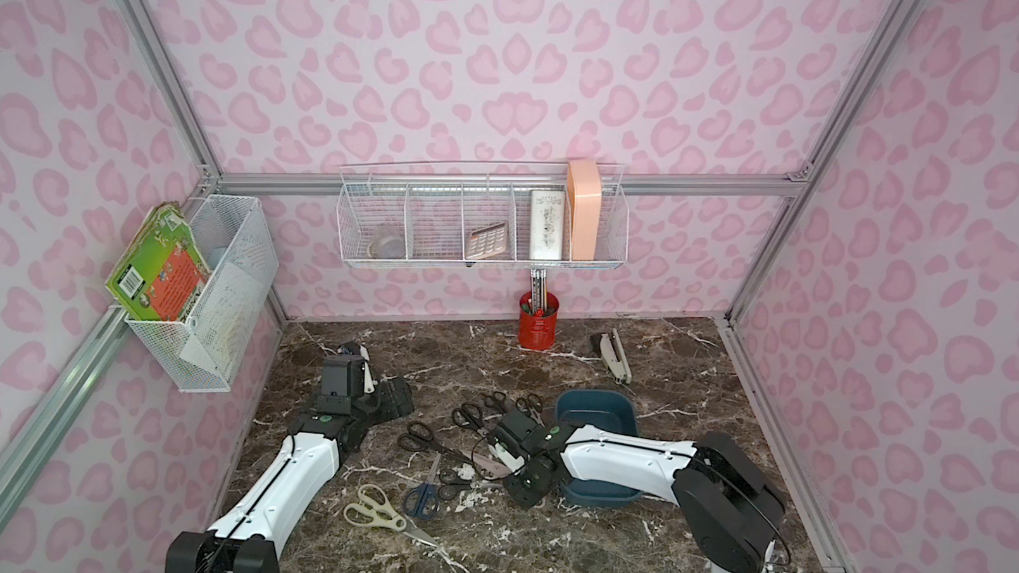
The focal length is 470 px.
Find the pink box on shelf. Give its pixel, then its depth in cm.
(584, 174), 84.3 cm
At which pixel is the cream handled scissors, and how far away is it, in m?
(375, 511), 0.902 m
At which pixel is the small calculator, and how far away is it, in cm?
(492, 241), 95.2 cm
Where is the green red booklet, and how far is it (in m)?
(161, 275), 0.733 m
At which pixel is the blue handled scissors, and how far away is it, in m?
(422, 502), 0.911 m
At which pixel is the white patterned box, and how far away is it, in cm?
(547, 207), 94.0 cm
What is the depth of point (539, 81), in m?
0.85
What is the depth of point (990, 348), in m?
0.66
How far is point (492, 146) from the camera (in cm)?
93.9
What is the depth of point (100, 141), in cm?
70.0
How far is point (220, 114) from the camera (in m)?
0.88
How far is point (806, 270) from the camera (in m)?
1.01
